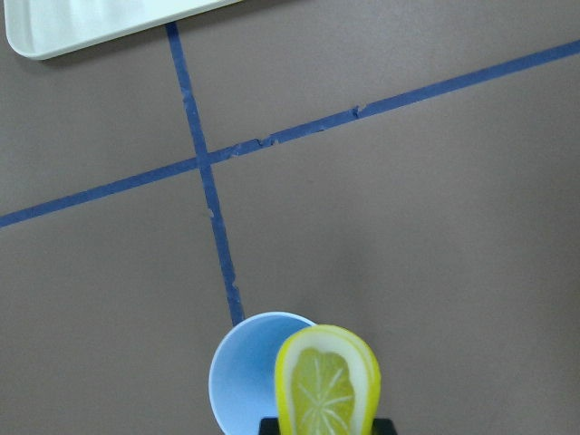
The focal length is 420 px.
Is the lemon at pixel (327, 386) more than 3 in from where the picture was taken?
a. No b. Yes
b
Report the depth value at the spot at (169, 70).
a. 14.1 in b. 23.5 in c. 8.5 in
a
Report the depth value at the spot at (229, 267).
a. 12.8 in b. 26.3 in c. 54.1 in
a
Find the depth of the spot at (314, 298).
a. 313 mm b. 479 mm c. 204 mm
a
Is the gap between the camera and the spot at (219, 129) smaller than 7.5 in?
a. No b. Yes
a
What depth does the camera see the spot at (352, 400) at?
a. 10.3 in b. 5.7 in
b
